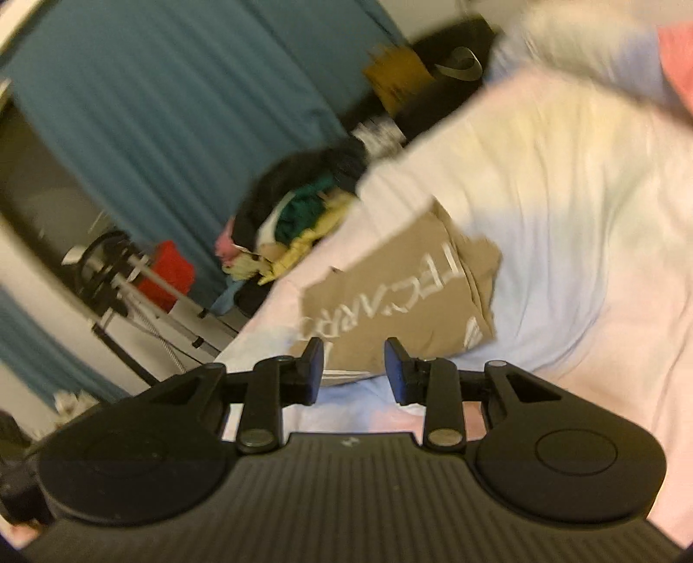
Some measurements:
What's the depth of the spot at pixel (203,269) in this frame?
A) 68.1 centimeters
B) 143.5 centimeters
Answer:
B
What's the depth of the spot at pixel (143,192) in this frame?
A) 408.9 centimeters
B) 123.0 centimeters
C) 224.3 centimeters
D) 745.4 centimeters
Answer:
B
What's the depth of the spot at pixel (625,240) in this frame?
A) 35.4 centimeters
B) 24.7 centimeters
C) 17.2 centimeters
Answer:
B
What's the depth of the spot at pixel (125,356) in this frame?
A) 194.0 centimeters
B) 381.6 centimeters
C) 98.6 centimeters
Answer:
C
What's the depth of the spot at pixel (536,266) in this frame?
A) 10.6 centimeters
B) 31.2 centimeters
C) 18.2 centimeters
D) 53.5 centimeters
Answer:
B
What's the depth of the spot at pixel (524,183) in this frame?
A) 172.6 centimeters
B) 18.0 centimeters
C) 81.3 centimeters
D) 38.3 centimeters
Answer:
D
